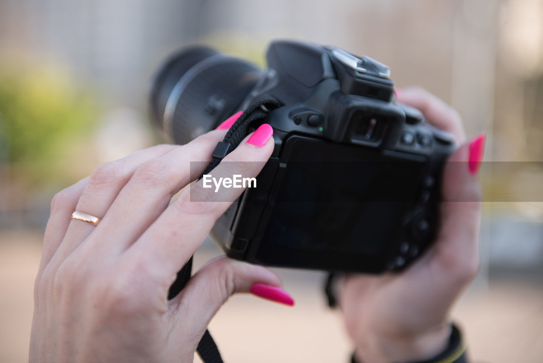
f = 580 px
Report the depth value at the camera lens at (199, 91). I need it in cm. 29.3 centimeters
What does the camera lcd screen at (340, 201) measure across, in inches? 2.9 inches
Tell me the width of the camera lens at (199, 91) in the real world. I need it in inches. 2.3 inches
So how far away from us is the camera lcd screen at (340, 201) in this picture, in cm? 24.4 centimeters
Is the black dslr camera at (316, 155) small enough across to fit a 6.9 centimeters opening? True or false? False
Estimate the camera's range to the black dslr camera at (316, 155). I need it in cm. 22.9 centimeters
